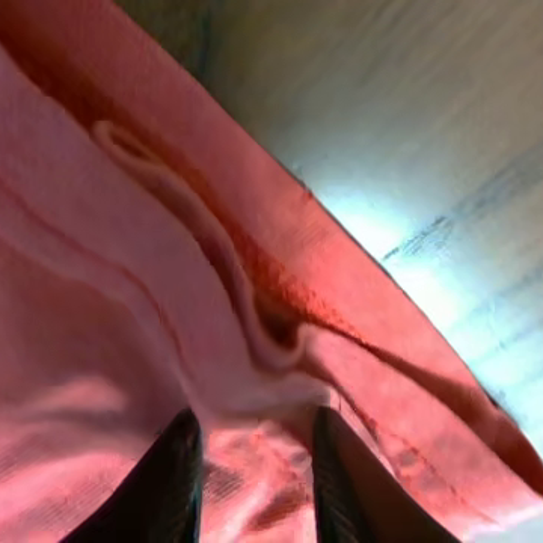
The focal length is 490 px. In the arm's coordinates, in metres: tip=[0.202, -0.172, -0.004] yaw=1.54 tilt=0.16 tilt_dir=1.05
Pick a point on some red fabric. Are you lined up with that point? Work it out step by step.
Red fabric: at (65, 269)
Spot straight below the gripper: (251, 445)
Error right in the picture ≈ -0.030 m
Error up in the picture ≈ 0.038 m
Picture right, in the arm's axes = (cos(yaw), sin(yaw)) = (cos(1.54), sin(1.54)) = (0.031, 1.000)
Picture up, in the arm's axes = (-sin(yaw), cos(yaw)) = (-1.000, 0.031)
Move = error right × picture right + error up × picture up = -0.030 × (0.031, 1.000) + 0.038 × (-1.000, 0.031) = (-0.039, -0.029) m
Goal = tip + move = (0.202, -0.172) + (-0.039, -0.029) = (0.163, -0.201) m
Length of the move = √((-0.039)² + (-0.029)²) = 0.049 m
Lined up (within 0.02 m)? 0.049 ≥ 0.02, so no
